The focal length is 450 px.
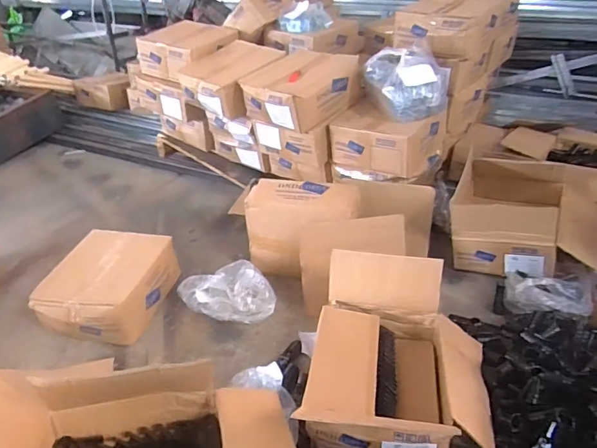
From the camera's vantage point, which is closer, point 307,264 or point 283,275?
point 307,264

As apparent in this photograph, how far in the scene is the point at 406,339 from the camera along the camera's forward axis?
3.598 feet

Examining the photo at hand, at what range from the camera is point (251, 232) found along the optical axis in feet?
4.431

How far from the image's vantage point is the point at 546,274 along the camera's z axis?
1326 millimetres

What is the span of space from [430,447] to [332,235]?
0.537m

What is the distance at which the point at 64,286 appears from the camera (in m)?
1.206

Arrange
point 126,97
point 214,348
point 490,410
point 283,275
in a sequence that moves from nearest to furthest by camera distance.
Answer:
1. point 490,410
2. point 214,348
3. point 283,275
4. point 126,97

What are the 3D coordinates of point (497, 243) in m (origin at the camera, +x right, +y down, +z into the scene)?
(0.577, 0.055, 1.320)

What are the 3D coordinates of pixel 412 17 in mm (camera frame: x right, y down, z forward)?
(411, -745, 1644)

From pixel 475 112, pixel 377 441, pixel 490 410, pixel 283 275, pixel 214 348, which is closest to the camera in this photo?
pixel 377 441

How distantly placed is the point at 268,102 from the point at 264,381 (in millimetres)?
873

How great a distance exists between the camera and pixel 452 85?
1.652 metres

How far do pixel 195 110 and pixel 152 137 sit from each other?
532 millimetres

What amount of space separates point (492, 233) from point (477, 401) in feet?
1.768

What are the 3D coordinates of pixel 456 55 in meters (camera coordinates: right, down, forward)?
(0.551, -0.588, 1.585)

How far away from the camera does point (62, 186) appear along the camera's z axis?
2.009 metres

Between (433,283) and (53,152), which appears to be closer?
(433,283)

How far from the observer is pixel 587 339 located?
1028mm

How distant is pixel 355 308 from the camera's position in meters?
1.147

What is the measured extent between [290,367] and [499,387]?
46.9 cm

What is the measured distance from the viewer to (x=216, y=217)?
5.534ft

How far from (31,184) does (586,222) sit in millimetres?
2212

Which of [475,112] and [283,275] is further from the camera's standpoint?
[475,112]
